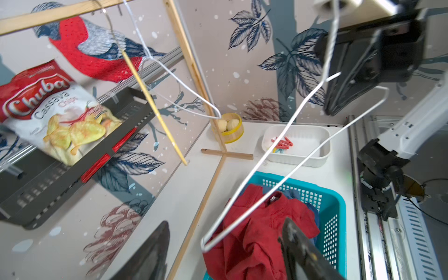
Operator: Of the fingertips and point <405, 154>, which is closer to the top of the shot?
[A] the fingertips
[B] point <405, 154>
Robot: B
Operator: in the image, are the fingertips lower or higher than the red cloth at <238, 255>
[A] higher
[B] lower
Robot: A
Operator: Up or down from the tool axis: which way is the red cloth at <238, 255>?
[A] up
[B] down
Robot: B
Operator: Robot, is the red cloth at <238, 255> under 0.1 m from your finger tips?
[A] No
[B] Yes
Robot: A
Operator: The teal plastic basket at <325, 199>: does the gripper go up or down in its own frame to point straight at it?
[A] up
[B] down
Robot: B
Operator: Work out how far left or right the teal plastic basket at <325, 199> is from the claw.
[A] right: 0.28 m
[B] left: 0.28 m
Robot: A
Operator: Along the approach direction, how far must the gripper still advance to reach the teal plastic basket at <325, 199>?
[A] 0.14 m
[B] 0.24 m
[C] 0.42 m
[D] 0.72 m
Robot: B
